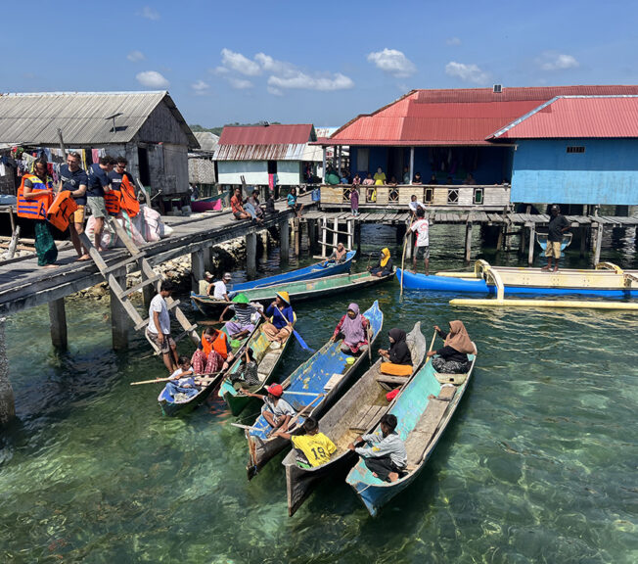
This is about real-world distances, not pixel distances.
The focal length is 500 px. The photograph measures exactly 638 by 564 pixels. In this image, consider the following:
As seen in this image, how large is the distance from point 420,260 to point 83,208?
1883 cm

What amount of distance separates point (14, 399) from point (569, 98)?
88.9 ft

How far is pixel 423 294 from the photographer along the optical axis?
20.7 m

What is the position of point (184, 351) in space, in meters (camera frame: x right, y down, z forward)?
(-4.00, 2.05, 14.95)

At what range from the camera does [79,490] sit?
343 inches

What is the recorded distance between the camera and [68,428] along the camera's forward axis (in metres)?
10.7

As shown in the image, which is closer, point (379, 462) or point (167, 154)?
point (379, 462)

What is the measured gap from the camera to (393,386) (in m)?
11.5

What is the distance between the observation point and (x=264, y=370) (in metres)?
12.5

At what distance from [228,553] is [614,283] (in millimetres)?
18508

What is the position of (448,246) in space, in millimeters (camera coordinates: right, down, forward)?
(8449, -2328, 32781)

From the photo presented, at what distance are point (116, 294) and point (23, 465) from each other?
4556 millimetres

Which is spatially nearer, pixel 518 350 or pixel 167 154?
pixel 518 350

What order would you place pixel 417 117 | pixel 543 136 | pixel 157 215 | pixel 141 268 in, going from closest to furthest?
pixel 141 268 → pixel 157 215 → pixel 543 136 → pixel 417 117

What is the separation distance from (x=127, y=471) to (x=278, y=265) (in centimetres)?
1871

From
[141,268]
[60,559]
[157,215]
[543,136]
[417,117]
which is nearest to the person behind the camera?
[60,559]

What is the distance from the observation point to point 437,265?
26.6 metres

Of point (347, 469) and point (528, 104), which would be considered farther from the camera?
point (528, 104)

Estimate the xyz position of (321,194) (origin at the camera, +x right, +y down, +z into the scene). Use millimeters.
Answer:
(134, -4812, 27641)

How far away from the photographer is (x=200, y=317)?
17.5 meters

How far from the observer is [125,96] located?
91.3ft

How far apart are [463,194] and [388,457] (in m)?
20.6

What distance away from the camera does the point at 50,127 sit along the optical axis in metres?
26.1
